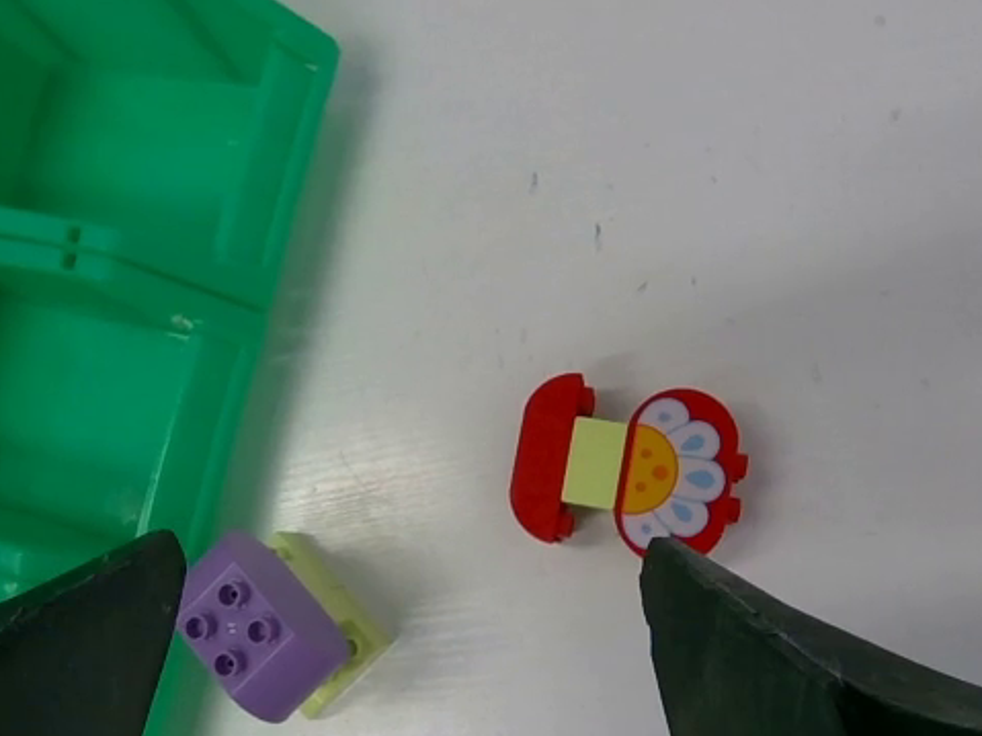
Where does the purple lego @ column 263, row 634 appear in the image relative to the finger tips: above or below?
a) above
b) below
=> b)
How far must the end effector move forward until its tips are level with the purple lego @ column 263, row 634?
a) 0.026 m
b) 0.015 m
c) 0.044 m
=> c)
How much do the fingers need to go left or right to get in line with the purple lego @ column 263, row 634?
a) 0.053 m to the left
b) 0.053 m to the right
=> a)
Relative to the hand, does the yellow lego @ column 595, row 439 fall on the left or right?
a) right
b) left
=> a)
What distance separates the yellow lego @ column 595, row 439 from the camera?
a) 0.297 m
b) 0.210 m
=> a)
